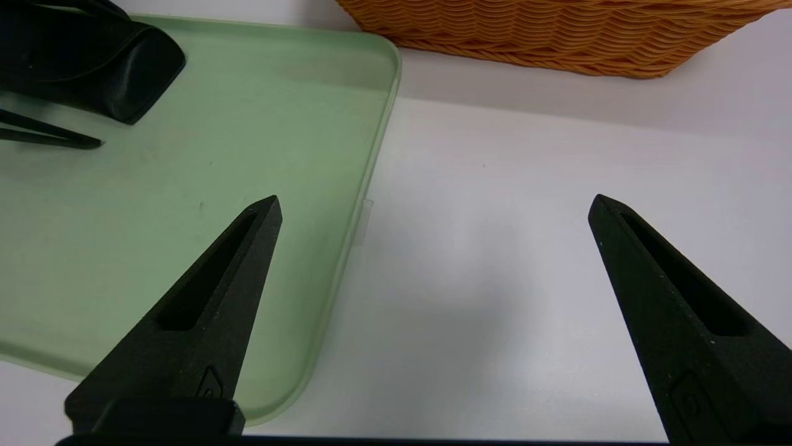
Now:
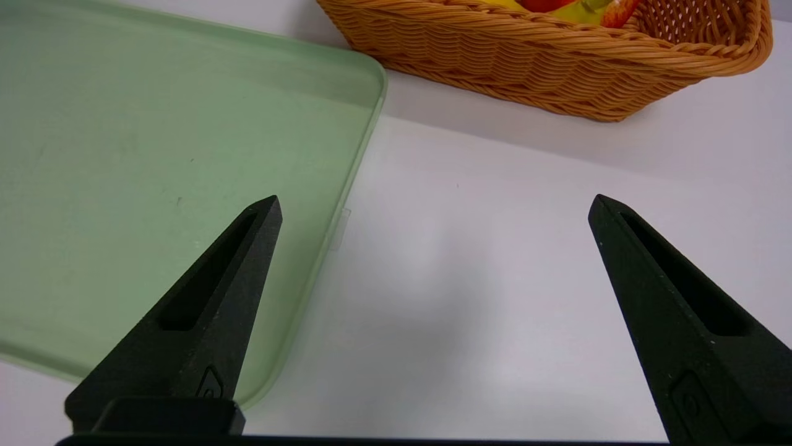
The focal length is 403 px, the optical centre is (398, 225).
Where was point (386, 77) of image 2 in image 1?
[400, 56]
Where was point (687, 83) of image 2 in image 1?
[744, 21]
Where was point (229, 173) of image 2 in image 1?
[247, 173]
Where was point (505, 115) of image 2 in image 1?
[532, 83]
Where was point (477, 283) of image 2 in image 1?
[512, 269]
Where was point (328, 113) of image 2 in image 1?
[342, 101]
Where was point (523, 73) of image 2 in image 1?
[548, 34]
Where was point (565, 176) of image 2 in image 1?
[604, 144]
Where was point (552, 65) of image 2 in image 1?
[580, 22]
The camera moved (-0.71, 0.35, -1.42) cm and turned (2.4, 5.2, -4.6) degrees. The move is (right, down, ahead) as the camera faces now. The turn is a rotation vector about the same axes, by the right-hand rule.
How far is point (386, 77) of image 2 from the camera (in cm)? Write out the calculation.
Same point in image 1: (400, 56)
Lens distortion: small
Without the rotation = (400, 56) rotated by (-2.4, -5.2, 4.6) degrees = (376, 74)
Parallax in x = 376 - 386 = -10 px
Pixels from centre = 376 - 398 = -22 px
Depth = (focal length · move right - pixels from centre · move ahead) / parallax = (403 · (-0.71) - (-22) · (-1.42)) / (-10) = (-286.13 - 31.24) / (-10) = -317.37 / (-10) = 31.7 cm
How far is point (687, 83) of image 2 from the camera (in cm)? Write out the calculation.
Same point in image 1: (744, 21)
Lens distortion: small
Without the rotation = (744, 21) rotated by (-2.4, -5.2, 4.6) degrees = (692, 79)
Parallax in x = 692 - 687 = 5 px, too small to triangulate
Depth ≈ 23.1 cm
